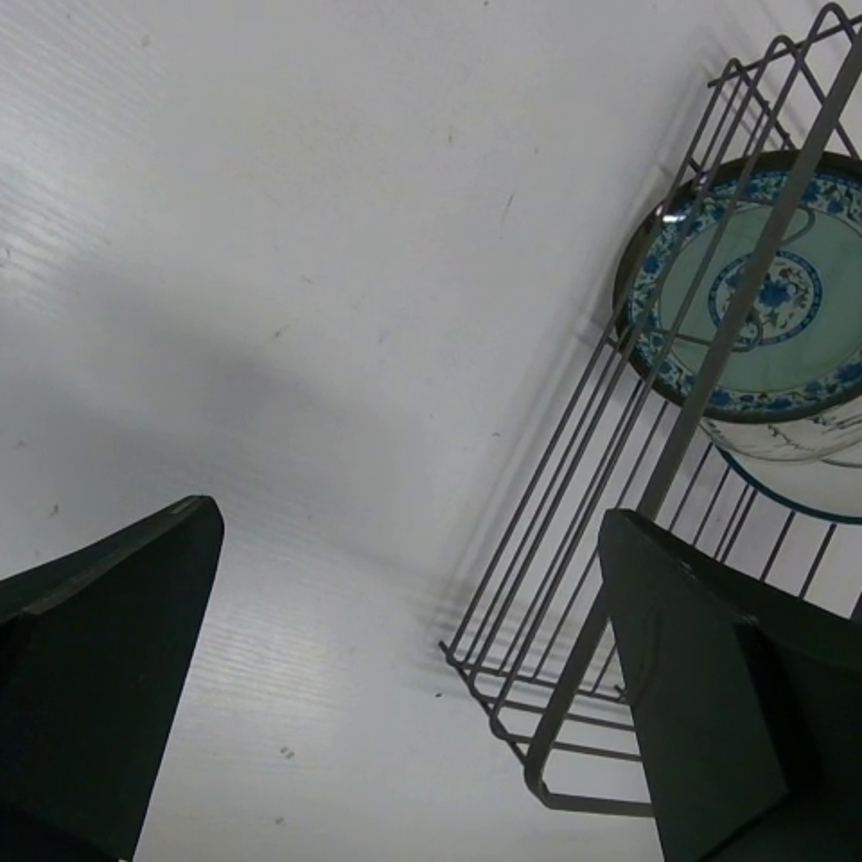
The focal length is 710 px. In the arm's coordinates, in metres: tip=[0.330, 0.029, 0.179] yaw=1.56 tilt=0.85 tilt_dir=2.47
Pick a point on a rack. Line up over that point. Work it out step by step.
Rack: pixel (528, 606)
Spot straight below the gripper: (184, 392)
Error right in the picture ≈ 0.193 m
Error up in the picture ≈ -0.151 m
Picture right, in the arm's axes = (cos(yaw), sin(yaw)) = (cos(1.56), sin(1.56)) = (0.011, 1.000)
Picture up, in the arm's axes = (-sin(yaw), cos(yaw)) = (-1.000, 0.011)
Move = error right · picture right + error up · picture up = 0.193 · (0.011, 1.000) + (-0.151) · (-1.000, 0.011) = (0.153, 0.191) m
Target = tip + move = (0.330, 0.029) + (0.153, 0.191) = (0.483, 0.220) m
Length of the move = √(0.153² + 0.191²) = 0.245 m
Lined up before the move (within 0.02 m)? 0.245 ≥ 0.02, so no
